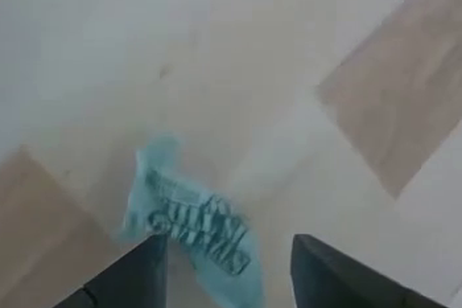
<question>Give the distance from the end effector fingertips to the wrapped candy located at [192, 230]. Answer in cm. Digits only.</question>
<answer>1.1</answer>
